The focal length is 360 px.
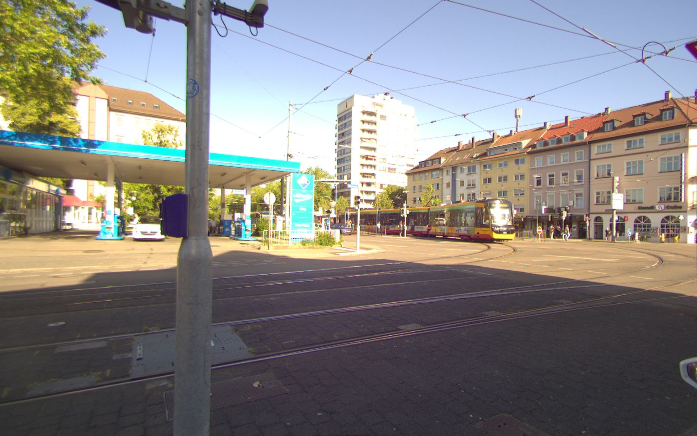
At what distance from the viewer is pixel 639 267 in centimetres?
1153

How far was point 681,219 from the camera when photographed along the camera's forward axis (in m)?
45.3

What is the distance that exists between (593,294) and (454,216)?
26.4 m

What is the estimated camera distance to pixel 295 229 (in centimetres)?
1967

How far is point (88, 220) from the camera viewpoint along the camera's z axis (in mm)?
41087

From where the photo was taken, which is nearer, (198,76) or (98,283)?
(198,76)

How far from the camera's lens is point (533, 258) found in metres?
14.0

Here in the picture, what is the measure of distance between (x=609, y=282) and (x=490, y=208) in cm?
2066

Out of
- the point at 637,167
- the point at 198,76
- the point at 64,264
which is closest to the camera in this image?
the point at 198,76

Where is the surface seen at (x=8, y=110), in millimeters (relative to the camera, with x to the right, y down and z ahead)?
(-39834, -12305, 41527)

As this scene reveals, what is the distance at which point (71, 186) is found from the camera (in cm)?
5422

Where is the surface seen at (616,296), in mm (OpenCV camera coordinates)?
(5111, 1407, 6893)

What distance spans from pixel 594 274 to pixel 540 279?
89.7 inches

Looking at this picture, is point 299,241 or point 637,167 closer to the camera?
point 299,241

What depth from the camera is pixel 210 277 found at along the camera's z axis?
837 centimetres

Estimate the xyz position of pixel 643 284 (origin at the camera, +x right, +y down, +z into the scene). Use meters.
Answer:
(6.77, 1.42, 8.28)

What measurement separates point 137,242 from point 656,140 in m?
60.6

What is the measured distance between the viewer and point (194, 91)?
1.57 metres

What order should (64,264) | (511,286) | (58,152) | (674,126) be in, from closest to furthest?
(511,286)
(64,264)
(58,152)
(674,126)

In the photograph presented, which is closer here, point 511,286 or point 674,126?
point 511,286

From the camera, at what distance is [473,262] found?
12289mm

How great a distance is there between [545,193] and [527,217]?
196 inches

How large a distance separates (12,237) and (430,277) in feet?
70.6
